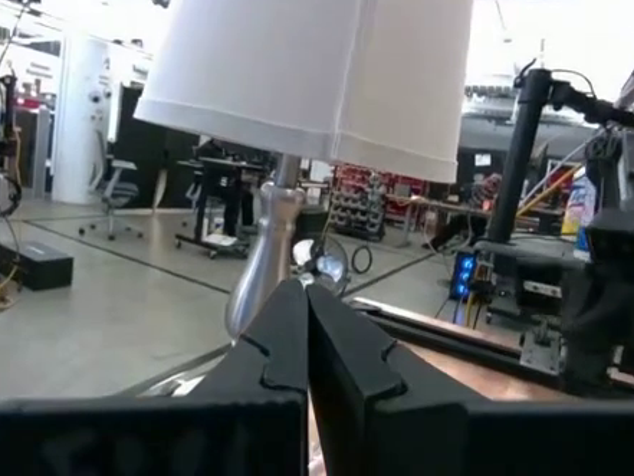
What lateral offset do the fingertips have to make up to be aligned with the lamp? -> right 0.015 meters
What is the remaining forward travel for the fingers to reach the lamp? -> 0.179 meters
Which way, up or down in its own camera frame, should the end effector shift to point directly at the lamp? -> up
